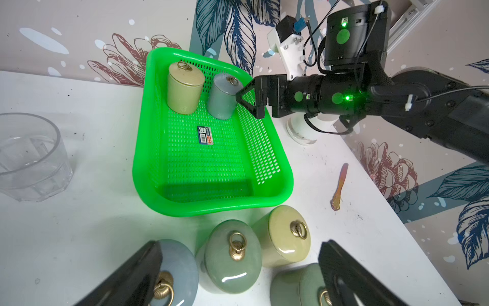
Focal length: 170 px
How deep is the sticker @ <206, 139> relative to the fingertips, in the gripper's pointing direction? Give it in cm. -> 31.8
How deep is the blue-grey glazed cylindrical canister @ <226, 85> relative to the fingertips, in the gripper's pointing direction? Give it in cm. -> 37.5
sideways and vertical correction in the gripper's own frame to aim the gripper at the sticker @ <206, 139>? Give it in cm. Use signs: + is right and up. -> -8.4, -7.9
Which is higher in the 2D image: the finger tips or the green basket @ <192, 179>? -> the green basket @ <192, 179>
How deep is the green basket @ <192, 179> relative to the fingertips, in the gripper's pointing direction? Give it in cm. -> 22.2
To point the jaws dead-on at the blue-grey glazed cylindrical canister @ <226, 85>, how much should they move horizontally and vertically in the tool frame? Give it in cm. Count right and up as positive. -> -3.5, +3.0
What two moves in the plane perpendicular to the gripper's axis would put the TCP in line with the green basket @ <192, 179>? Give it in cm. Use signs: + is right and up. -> -9.8, -11.8
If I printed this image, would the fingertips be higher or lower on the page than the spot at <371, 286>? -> higher
